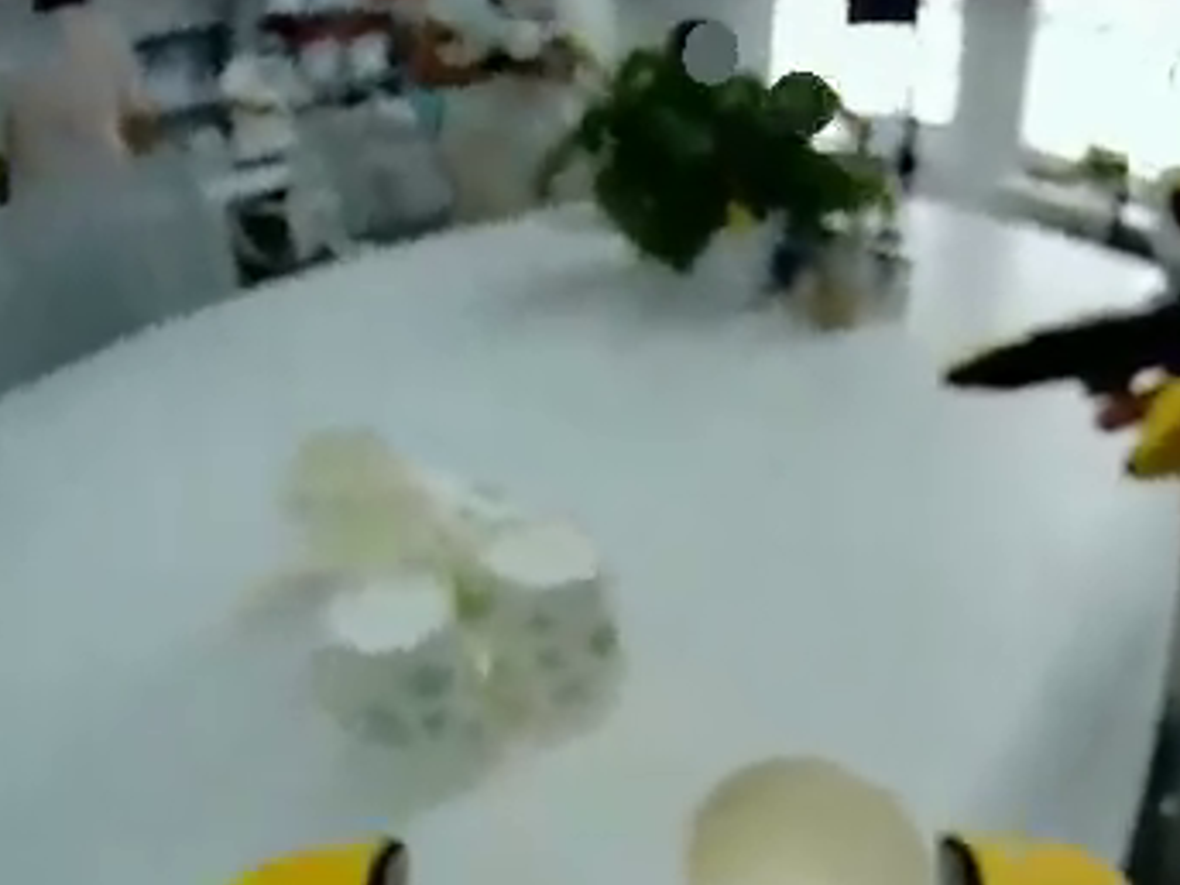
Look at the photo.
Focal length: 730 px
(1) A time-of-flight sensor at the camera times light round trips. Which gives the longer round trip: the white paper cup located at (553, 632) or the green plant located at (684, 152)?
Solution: the green plant
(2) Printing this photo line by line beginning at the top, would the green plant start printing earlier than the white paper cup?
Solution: yes
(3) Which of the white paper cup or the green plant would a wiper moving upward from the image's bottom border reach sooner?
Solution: the white paper cup
